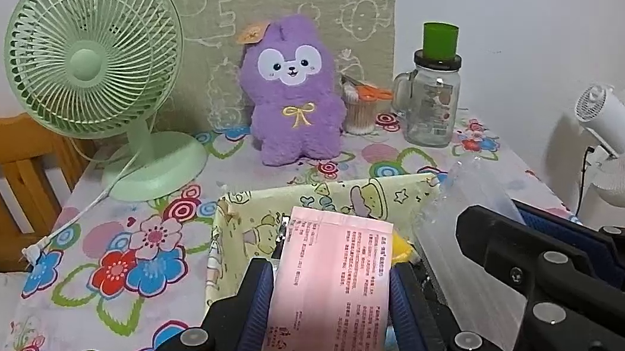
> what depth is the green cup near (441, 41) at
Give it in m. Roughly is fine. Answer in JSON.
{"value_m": 0.48}
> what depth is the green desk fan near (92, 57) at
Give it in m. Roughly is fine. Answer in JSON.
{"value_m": 0.30}
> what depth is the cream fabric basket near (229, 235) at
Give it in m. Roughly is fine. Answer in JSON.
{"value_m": 0.29}
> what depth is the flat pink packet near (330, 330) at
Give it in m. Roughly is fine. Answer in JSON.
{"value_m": 0.11}
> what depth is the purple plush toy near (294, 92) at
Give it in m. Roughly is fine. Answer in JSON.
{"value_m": 0.49}
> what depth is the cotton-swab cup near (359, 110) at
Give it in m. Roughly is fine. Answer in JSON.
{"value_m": 0.57}
